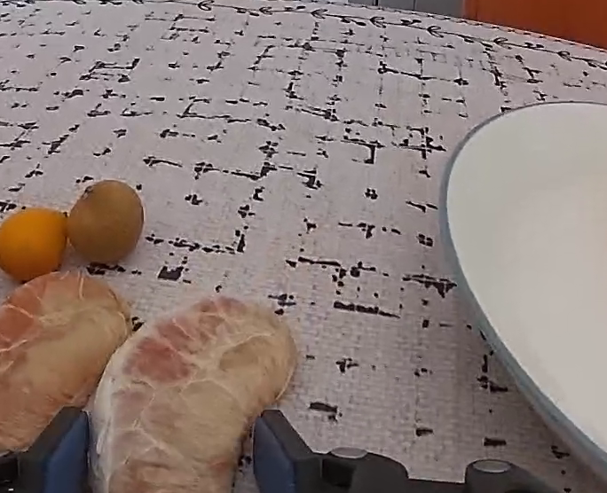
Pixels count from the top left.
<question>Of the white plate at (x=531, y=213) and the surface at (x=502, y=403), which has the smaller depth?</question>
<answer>surface at (x=502, y=403)</answer>
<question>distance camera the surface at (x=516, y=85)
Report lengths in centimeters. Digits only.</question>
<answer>34.6</answer>
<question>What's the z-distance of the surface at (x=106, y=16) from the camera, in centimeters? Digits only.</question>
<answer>40.7</answer>
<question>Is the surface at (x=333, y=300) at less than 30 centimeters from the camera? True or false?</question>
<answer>True.</answer>
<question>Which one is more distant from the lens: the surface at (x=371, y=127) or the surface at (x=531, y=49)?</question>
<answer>surface at (x=531, y=49)</answer>
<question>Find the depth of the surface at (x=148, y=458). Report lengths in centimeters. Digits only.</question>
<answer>12.0</answer>
